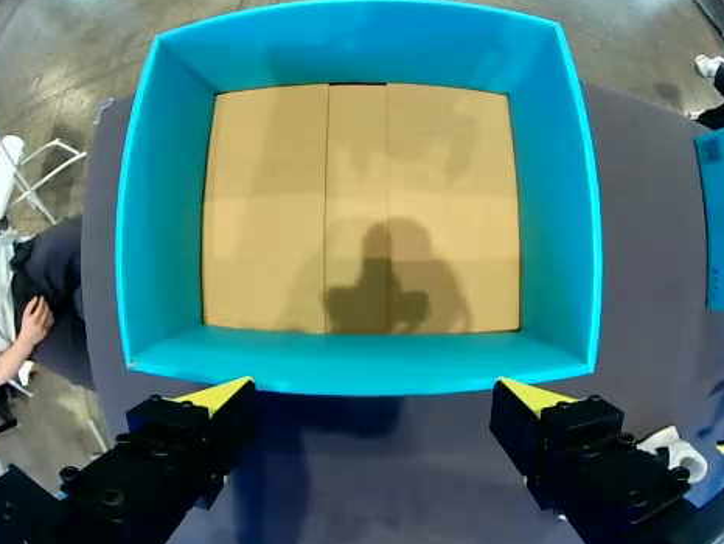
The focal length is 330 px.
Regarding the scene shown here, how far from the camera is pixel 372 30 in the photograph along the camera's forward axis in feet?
0.77

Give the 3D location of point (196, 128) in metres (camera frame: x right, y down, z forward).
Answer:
(-0.186, -0.157, 0.307)

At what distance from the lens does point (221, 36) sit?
0.23 metres

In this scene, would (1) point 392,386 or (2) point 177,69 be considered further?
(2) point 177,69

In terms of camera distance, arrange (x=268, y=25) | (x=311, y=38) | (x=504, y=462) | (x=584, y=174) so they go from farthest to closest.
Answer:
(x=504, y=462) → (x=311, y=38) → (x=268, y=25) → (x=584, y=174)

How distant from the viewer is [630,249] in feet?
1.08

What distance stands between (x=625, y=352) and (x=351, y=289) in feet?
1.25

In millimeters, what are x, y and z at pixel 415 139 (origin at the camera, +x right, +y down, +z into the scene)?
(57, -143, 331)

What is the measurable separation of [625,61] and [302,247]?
193.1 centimetres

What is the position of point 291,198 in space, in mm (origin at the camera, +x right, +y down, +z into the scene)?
(-76, -78, 339)

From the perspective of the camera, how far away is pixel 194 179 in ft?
1.05

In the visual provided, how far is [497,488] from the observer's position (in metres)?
0.35

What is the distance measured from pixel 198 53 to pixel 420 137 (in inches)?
10.02

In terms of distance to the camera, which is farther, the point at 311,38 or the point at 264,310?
the point at 264,310

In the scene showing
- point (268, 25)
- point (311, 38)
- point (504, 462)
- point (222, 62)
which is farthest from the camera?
point (504, 462)

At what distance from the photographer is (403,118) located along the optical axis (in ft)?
1.08

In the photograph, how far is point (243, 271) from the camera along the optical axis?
34.3 cm

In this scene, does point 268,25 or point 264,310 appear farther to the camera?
point 264,310

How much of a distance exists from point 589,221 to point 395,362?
186 mm

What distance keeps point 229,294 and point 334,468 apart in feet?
0.80

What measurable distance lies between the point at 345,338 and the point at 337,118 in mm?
234

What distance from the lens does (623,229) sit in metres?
0.33

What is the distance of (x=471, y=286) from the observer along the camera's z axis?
1.097 feet
